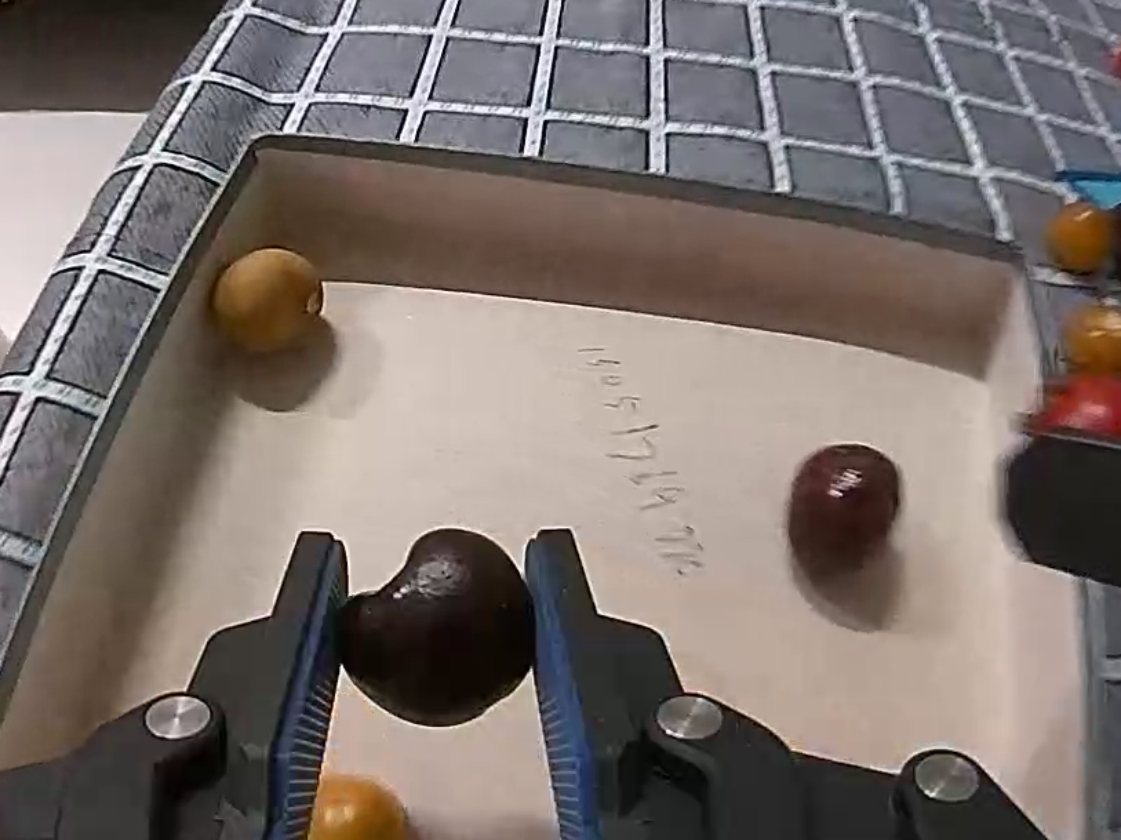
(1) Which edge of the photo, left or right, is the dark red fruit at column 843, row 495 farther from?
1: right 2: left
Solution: 2
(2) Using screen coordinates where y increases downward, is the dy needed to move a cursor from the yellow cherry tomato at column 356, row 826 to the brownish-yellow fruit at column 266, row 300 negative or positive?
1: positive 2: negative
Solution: 2
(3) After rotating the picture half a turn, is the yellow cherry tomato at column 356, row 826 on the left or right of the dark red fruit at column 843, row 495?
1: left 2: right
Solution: 2
